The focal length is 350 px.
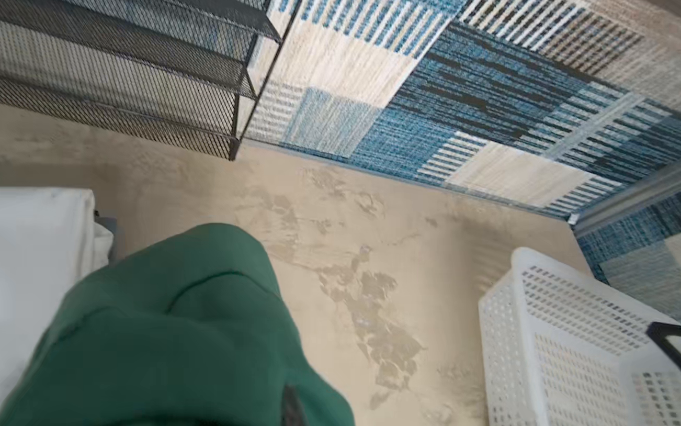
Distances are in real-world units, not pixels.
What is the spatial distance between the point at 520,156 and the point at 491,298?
26.8cm

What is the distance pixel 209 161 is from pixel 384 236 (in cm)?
29.5

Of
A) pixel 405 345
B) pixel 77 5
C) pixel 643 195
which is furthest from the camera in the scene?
pixel 643 195

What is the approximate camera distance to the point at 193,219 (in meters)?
0.433

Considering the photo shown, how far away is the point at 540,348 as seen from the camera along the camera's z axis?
0.629 meters

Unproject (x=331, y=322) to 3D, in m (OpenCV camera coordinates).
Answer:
(-0.017, 0.133, 0.466)

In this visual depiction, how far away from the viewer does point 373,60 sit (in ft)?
1.641

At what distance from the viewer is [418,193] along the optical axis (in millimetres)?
675

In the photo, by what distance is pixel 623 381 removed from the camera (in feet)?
2.246

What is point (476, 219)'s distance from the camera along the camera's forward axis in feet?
2.361

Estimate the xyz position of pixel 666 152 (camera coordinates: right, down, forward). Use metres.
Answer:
(0.549, -0.101, 0.746)

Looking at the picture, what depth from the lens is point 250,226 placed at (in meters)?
0.471

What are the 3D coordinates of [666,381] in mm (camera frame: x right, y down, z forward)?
(472, 235, 653)

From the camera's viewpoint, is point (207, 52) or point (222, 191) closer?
point (207, 52)

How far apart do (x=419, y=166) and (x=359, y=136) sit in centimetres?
14.7

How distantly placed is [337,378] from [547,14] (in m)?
0.487

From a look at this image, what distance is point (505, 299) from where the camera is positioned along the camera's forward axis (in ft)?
1.780

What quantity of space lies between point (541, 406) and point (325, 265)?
272mm

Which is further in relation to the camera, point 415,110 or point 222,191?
point 415,110

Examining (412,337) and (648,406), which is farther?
(648,406)

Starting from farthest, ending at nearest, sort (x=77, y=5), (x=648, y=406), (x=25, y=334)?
(x=648, y=406) → (x=77, y=5) → (x=25, y=334)

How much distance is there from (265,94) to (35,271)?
1.202 ft

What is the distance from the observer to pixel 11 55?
35.9cm
